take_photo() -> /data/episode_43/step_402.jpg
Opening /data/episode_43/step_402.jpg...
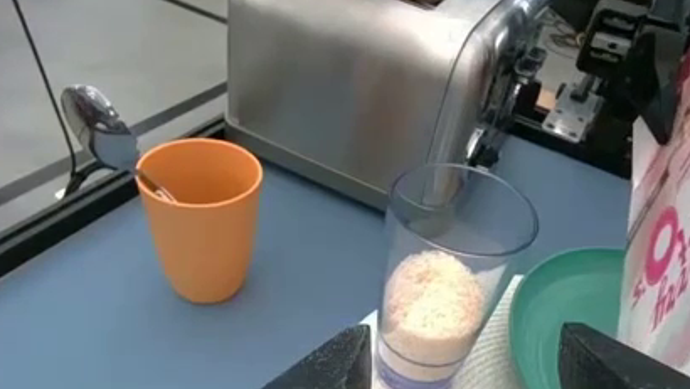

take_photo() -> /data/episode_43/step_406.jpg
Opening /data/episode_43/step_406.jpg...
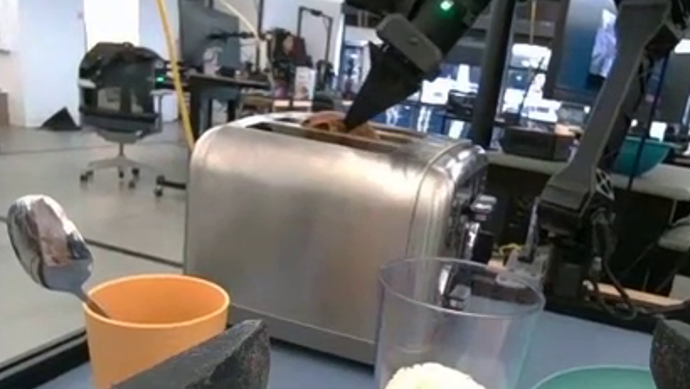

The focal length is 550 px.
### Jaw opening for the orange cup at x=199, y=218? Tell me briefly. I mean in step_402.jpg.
6.8 cm wide.

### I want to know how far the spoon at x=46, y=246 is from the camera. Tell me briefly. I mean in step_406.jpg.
Close to 28.4 cm.

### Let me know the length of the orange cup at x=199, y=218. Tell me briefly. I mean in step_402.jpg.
Looks like 11.9 cm.

